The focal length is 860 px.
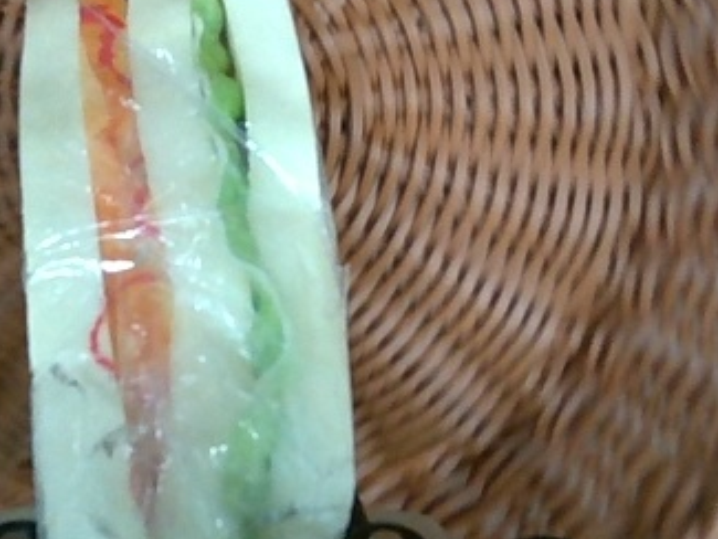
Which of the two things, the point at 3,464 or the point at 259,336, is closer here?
the point at 259,336

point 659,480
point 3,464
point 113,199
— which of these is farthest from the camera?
point 3,464

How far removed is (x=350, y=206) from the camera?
0.20 m

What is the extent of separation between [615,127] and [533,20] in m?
0.03

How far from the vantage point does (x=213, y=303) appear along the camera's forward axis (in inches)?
4.93

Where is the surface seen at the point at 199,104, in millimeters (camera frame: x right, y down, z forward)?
(-26, -26, 134)

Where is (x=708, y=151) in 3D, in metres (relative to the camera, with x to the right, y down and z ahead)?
(0.075, -0.026, 0.190)

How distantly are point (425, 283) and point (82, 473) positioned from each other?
0.11 meters

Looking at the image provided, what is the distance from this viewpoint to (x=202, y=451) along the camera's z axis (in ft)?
0.39

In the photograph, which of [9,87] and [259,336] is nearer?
[259,336]

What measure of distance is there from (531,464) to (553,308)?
0.04 metres

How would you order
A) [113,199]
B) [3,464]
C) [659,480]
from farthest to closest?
[3,464] → [659,480] → [113,199]

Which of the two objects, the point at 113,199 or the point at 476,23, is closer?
the point at 113,199

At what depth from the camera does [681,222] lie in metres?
0.20

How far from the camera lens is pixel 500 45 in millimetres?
195

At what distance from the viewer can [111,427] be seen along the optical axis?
0.381ft

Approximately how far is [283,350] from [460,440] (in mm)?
101

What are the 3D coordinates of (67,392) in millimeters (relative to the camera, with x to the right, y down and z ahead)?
(-40, 17, 116)

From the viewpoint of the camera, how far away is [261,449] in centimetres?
12.4

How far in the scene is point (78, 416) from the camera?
4.55 inches

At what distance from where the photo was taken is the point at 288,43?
14.4 cm

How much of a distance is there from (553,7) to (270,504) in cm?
12.9

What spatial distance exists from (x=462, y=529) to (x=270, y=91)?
12.2 cm
